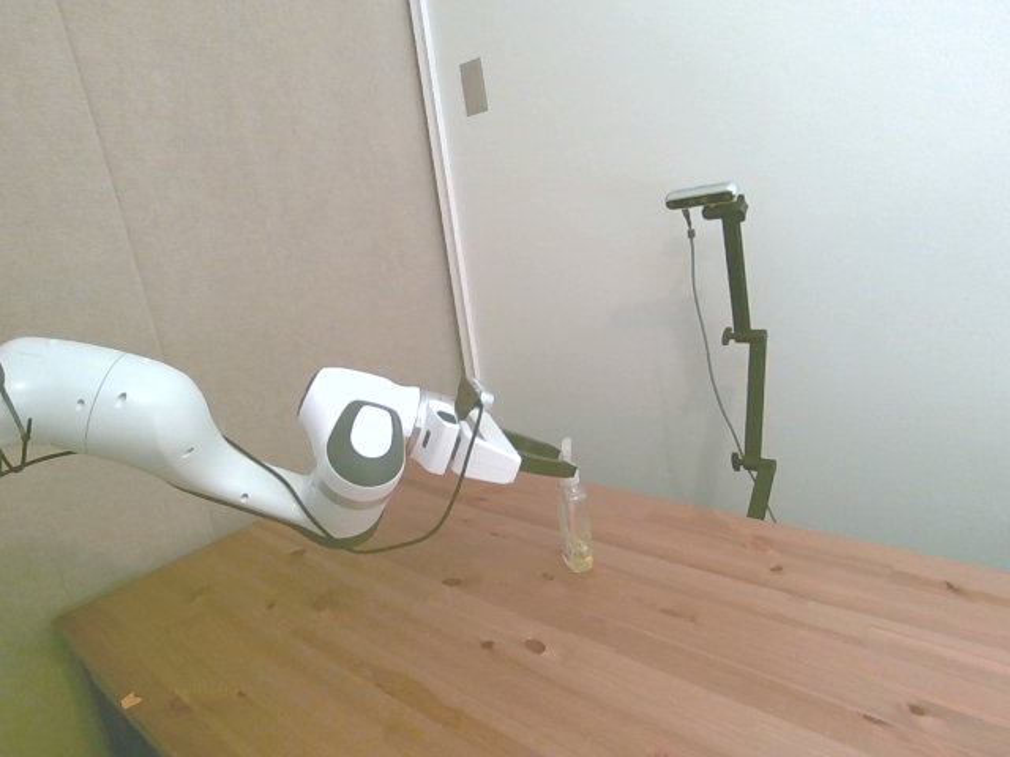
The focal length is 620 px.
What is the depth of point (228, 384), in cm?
51.5
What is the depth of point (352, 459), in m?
0.63
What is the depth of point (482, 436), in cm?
77.3
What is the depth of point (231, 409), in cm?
52.3
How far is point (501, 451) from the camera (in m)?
0.72
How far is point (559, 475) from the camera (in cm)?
81.1
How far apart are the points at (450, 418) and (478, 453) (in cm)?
5.8
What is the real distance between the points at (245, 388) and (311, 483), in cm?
11.7
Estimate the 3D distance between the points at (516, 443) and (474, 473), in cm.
14.9
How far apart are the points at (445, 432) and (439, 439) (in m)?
0.01
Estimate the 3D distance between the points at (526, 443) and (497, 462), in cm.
14.6
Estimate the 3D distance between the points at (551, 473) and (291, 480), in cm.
34.6
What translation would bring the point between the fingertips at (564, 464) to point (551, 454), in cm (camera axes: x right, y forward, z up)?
-1.6, 2.3, 1.0
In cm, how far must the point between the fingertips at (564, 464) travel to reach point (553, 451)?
3.0
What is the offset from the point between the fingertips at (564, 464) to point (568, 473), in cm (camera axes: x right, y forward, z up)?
0.3, -3.5, -0.8
